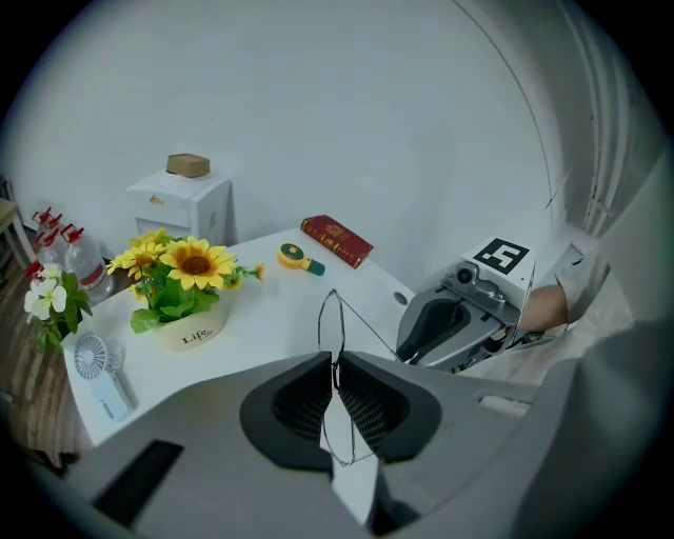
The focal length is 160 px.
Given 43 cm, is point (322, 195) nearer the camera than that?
no
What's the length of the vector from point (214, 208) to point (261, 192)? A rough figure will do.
Best guess: 23 cm.
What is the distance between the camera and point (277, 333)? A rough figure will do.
That's 30 cm.
